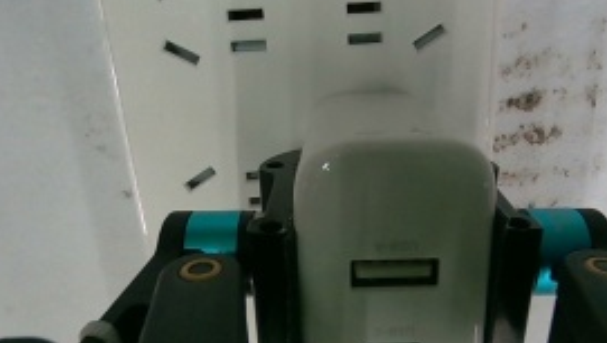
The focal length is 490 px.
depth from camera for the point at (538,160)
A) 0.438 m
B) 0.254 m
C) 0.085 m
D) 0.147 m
D
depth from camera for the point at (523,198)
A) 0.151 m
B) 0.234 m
A
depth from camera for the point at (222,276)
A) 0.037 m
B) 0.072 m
B
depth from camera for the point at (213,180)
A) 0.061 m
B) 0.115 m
B
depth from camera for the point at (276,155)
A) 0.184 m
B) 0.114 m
B
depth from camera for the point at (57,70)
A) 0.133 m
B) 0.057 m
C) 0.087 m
A
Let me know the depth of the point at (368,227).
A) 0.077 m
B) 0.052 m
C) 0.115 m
A
